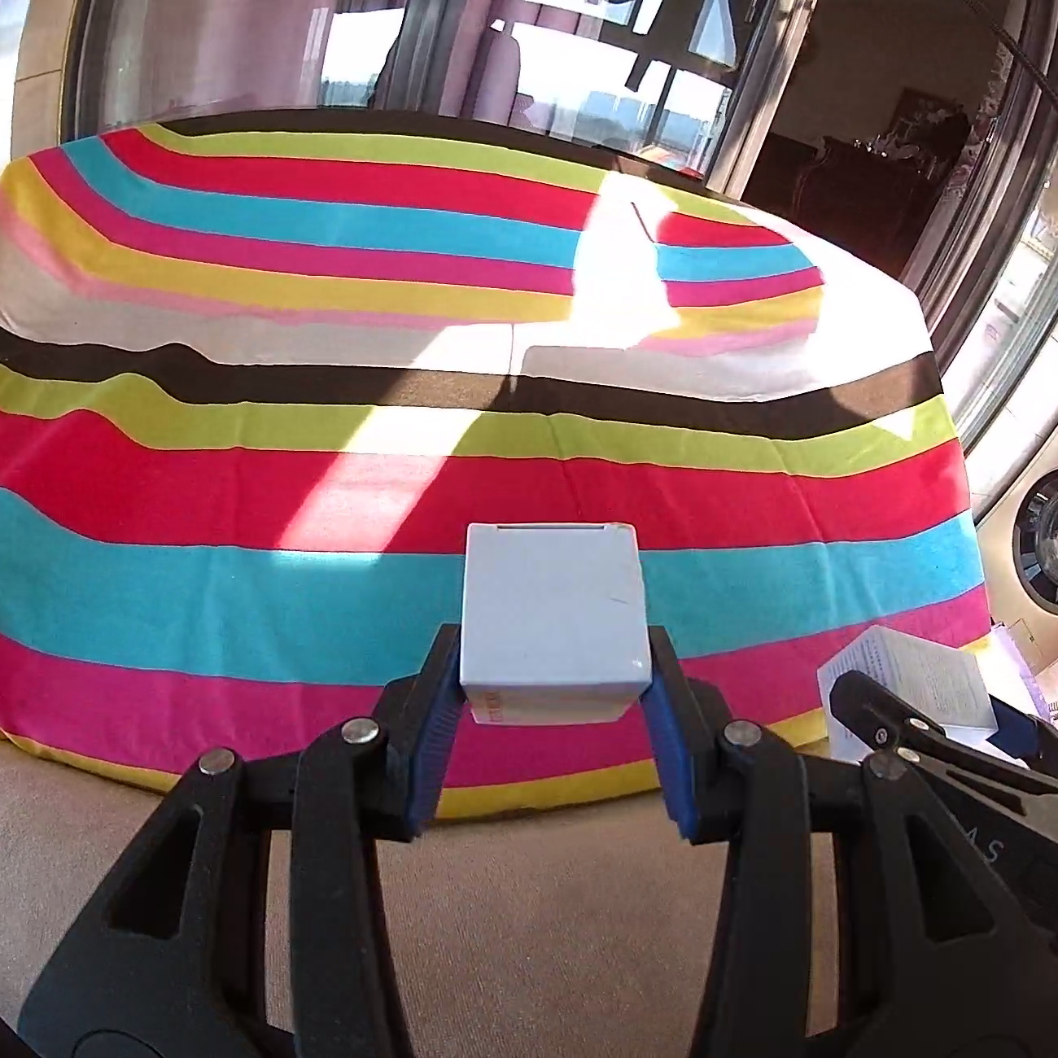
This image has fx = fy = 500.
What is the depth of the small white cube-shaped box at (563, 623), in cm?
10.9
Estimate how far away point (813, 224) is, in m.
2.01
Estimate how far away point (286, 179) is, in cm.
36.4
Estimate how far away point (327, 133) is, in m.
0.38
